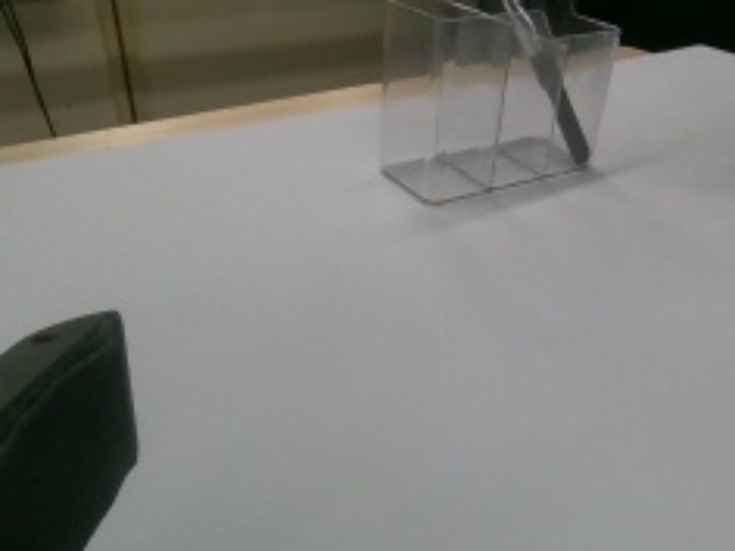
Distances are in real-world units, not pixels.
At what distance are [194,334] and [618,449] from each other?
167 mm

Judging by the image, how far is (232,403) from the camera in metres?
0.24

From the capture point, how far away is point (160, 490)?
0.688ft

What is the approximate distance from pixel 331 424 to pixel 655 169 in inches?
11.78

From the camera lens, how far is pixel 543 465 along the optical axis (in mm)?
221

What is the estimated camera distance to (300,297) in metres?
0.30

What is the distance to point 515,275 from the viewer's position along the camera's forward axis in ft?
1.05

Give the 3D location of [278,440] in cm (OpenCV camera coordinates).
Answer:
(-3.0, 5.6, 22.9)

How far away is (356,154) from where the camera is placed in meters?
0.43

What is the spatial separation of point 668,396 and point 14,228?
31.6 cm

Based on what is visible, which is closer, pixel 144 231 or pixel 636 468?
pixel 636 468

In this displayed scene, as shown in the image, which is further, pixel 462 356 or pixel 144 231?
pixel 144 231

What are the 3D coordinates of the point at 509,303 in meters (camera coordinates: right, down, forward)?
(0.063, 0.013, 0.299)

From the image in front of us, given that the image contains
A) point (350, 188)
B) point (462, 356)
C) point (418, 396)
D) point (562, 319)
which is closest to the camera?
point (418, 396)

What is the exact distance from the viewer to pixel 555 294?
0.31 metres

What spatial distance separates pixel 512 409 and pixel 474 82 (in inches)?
7.10

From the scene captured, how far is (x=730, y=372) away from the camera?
0.26 m

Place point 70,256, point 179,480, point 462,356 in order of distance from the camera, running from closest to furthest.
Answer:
point 179,480, point 462,356, point 70,256

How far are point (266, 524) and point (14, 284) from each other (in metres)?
0.18

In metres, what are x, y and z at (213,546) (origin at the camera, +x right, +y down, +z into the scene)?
(-0.044, 0.078, 0.193)

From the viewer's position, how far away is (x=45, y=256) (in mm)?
324

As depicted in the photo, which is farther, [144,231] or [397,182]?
[397,182]

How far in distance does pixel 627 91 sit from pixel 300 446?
460mm
